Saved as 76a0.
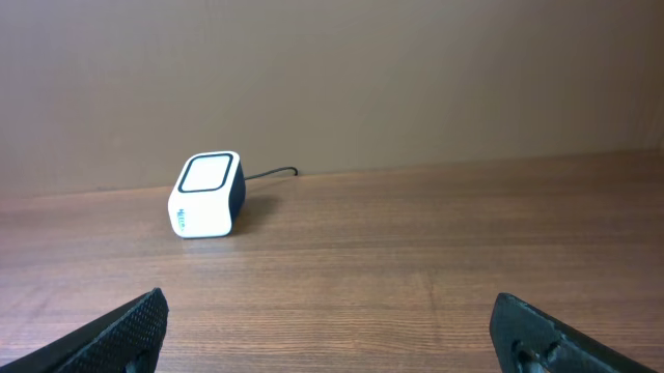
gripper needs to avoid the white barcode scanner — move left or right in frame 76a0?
Right.

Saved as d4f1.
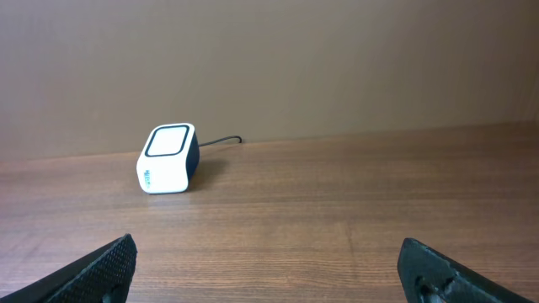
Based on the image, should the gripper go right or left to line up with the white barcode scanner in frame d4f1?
Left.

